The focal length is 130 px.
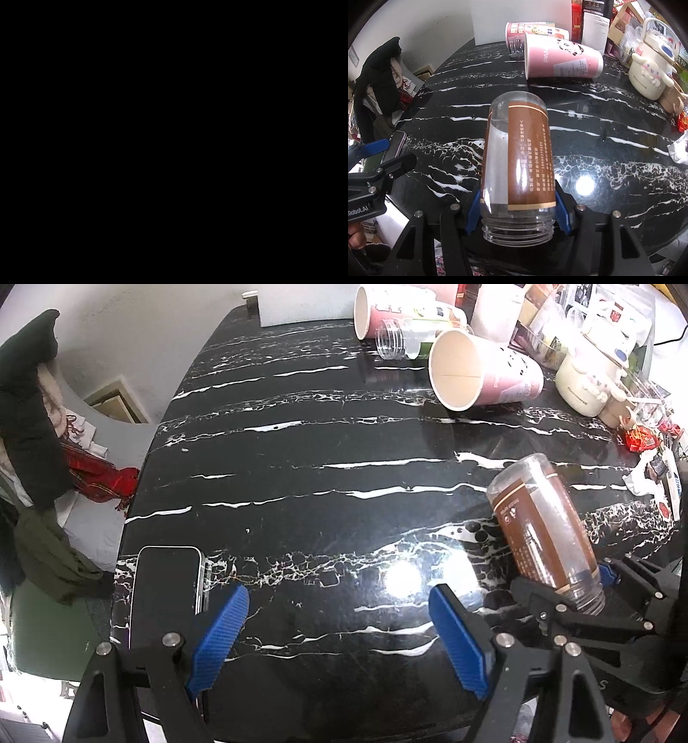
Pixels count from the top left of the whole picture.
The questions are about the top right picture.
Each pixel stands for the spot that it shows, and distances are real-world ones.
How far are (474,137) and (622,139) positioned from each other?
0.220 meters

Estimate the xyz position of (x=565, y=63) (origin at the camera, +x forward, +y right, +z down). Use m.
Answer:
(0.165, 0.076, -0.131)

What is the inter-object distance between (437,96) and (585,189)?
1.105 feet

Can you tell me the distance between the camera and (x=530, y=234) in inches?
2.67

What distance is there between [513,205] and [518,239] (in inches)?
0.90

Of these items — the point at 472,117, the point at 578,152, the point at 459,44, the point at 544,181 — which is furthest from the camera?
the point at 459,44

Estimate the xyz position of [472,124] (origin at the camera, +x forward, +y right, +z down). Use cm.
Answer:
(19.2, -6.9, -3.4)

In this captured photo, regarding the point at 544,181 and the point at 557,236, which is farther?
the point at 557,236

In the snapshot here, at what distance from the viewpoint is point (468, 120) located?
0.647ft

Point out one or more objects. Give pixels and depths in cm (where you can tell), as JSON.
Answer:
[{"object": "black marble table", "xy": [613, 149], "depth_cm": 14.2}, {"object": "cream kettle", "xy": [650, 70]}, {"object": "brown label", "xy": [518, 168], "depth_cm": 8.1}]

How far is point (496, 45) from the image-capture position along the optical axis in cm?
34.7

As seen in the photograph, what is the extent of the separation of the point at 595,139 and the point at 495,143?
13.4 centimetres

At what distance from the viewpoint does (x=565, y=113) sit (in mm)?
177

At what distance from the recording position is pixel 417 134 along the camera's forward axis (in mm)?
208

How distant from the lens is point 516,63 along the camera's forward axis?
0.260 m

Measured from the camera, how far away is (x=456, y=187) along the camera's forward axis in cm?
15.0

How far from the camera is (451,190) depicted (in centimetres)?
14.9

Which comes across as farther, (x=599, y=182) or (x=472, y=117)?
(x=472, y=117)
